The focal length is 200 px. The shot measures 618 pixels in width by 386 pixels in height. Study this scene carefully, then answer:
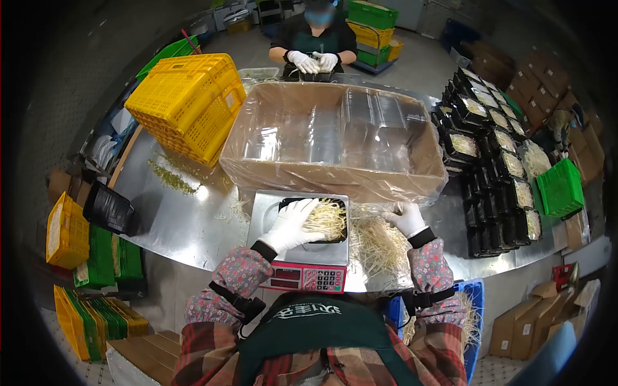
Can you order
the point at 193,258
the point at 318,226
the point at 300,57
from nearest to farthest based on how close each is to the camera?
the point at 318,226, the point at 193,258, the point at 300,57

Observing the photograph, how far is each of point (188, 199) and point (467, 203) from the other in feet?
3.986

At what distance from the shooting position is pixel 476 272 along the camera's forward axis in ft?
1.938

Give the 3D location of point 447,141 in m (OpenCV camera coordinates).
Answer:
(0.532, -0.199, 0.662)

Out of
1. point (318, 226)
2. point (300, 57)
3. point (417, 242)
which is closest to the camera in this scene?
point (417, 242)

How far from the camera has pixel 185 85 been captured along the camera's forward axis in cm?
49.7

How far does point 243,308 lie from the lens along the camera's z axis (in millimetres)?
342

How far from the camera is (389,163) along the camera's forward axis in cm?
76.5

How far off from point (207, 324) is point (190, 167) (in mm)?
750

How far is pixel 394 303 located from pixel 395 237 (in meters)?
0.235

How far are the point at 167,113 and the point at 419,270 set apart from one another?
2.649ft

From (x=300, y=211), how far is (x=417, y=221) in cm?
28.4

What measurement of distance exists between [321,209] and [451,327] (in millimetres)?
422

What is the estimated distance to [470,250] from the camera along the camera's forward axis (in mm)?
625

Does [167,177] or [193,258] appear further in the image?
[167,177]

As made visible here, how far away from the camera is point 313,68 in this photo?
784 millimetres

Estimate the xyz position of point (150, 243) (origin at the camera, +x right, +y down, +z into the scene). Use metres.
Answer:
(-0.727, 0.229, 0.618)

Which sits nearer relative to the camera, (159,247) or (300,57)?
(159,247)

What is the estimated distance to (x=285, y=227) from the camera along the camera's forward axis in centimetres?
45.7

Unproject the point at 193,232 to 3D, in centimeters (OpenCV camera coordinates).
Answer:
(-48.2, 16.2, 65.2)

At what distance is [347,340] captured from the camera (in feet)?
0.772

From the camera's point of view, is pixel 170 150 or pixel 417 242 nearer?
pixel 417 242

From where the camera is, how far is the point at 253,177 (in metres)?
0.608
